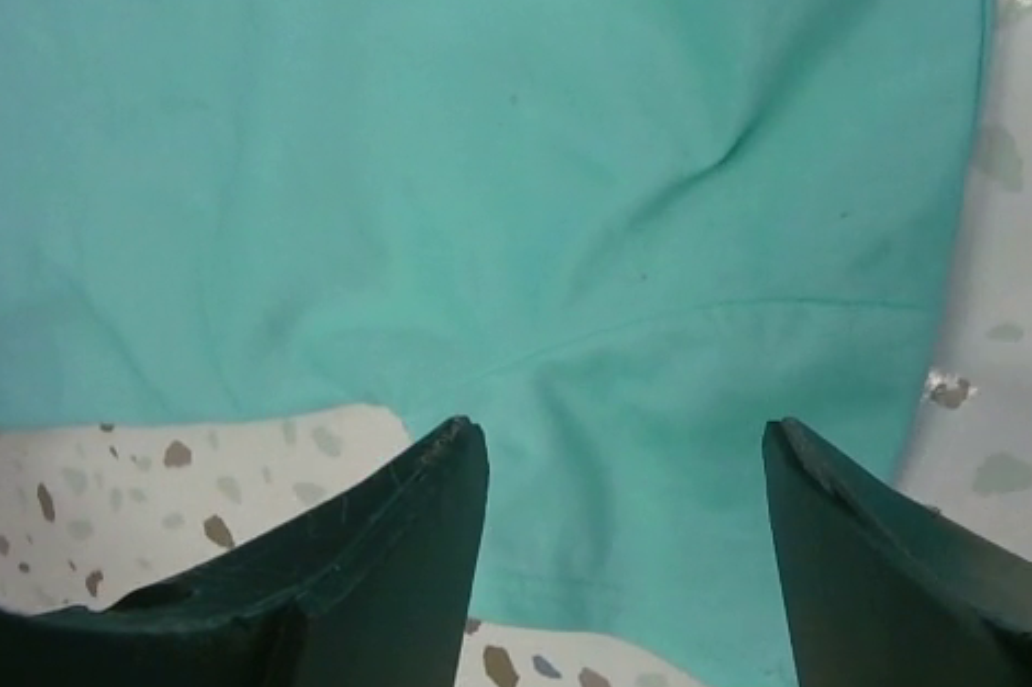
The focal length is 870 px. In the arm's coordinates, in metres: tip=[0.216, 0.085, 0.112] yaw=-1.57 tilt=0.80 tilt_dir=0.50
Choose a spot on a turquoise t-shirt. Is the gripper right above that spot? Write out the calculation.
Turquoise t-shirt: pixel (547, 113)
Spot straight below the gripper: (792, 327)
Offset right in the picture ≈ -0.075 m
Offset up in the picture ≈ 0.060 m
Picture right, in the arm's axes = (cos(yaw), sin(yaw)) = (cos(-1.57), sin(-1.57)) = (0.001, -1.000)
Picture up, in the arm's axes = (-sin(yaw), cos(yaw)) = (1.000, 0.001)
Move = offset right × picture right + offset up × picture up = -0.075 × (0.001, -1.000) + 0.060 × (1.000, 0.001) = (0.060, 0.075) m
Goal = tip + move = (0.216, 0.085) + (0.060, 0.075) = (0.276, 0.160) m
Length of the move = √(0.060² + 0.075²) = 0.096 m
Lined up (within 0.02 m)? 0.096 ≥ 0.02, so no
